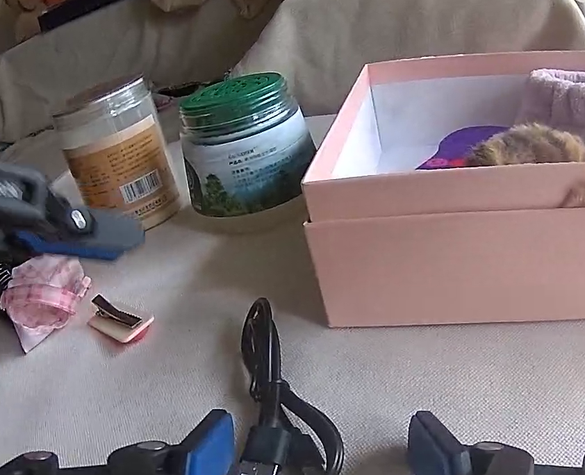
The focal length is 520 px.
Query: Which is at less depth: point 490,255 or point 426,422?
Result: Point 426,422.
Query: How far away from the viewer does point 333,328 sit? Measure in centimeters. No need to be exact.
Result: 22 centimeters.
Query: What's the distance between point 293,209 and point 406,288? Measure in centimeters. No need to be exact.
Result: 12 centimeters.
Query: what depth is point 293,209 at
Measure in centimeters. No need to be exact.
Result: 30 centimeters.
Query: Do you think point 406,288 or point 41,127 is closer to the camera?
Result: Point 406,288.
